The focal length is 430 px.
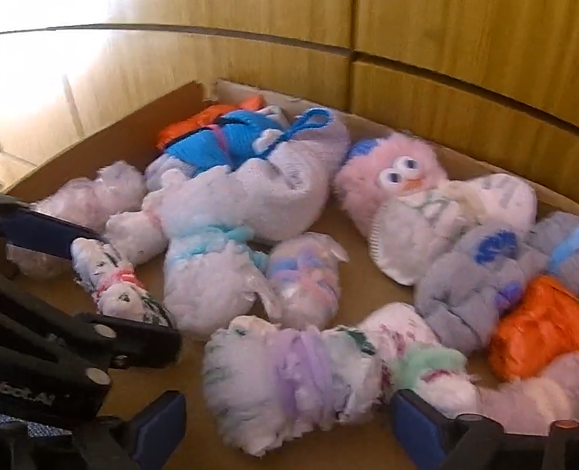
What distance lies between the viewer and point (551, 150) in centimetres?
18.8

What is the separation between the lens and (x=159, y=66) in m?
0.306

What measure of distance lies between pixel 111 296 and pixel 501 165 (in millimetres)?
200

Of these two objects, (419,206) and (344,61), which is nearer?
(419,206)

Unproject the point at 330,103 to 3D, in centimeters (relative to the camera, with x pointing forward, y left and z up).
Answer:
(25.0, -2.4, 8.0)

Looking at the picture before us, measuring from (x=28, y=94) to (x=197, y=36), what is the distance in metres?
0.308

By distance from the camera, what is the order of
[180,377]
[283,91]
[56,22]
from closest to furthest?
[180,377] < [283,91] < [56,22]

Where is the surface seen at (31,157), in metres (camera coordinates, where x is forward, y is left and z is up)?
(0.538, 0.373, 0.124)

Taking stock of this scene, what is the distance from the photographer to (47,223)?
173 millimetres

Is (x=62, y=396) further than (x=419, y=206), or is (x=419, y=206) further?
(x=419, y=206)

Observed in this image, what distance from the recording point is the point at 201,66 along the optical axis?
0.287 meters

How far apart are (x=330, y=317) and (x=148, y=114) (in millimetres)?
171

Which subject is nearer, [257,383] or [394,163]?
[257,383]

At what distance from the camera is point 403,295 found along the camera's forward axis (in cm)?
18.5

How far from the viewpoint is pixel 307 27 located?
22.7 cm

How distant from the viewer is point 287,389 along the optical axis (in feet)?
0.404

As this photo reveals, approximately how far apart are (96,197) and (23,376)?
13.0 cm

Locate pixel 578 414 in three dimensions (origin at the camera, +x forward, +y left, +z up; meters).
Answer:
(0.120, -0.106, -0.061)

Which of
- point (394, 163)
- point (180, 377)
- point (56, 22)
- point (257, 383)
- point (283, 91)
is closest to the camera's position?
point (257, 383)

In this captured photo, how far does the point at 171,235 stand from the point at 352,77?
13.6cm

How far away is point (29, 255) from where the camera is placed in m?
0.188

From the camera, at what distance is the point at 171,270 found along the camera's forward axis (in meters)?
0.162

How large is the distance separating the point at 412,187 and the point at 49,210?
0.580ft
